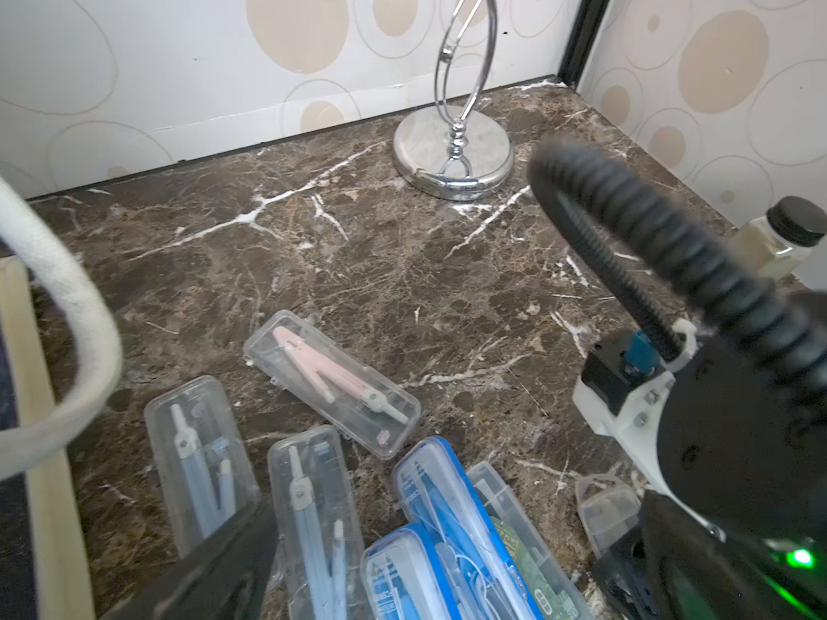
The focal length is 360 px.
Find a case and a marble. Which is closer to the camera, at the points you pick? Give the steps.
Case: pixel (362, 402), depth: about 26.8 cm
Marble: pixel (453, 294), depth: about 34.0 cm
Depths: 26.8 < 34.0
Closer to the camera: case
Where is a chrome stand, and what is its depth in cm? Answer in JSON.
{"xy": [453, 147], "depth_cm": 41.7}
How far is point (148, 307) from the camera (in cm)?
29.6
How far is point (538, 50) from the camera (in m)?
0.575
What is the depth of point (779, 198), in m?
0.461
